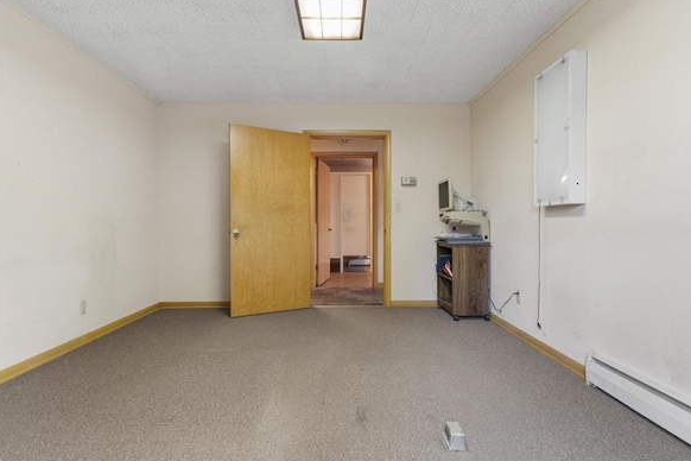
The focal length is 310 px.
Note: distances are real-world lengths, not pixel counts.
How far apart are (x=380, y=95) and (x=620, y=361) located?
9.76ft

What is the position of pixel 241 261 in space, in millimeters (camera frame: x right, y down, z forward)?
(-1110, 335, 3273)

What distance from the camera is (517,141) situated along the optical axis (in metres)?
2.64

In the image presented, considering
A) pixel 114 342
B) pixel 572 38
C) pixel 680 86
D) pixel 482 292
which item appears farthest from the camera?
pixel 482 292

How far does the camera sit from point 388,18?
208cm

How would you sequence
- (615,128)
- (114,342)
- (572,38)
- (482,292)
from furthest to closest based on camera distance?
(482,292) → (114,342) → (572,38) → (615,128)

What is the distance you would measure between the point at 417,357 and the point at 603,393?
105cm

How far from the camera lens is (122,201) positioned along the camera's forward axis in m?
2.98

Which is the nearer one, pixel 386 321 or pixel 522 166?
pixel 522 166

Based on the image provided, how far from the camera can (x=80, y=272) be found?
2452mm

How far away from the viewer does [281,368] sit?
6.69 feet

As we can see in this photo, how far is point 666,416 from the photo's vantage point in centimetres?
139

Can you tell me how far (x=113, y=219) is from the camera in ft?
9.33

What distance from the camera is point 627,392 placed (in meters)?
1.58

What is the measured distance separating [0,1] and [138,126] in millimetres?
1379

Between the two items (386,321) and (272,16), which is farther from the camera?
(386,321)

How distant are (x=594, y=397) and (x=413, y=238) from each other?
220cm

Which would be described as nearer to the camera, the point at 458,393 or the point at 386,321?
the point at 458,393

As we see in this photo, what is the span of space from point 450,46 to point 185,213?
10.5 ft

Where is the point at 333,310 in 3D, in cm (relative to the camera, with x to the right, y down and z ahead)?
(-14, 91, 348)

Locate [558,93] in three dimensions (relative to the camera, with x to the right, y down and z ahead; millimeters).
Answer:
(1421, -916, 2040)

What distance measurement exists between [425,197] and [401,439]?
2.73 metres

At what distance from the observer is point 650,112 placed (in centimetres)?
151
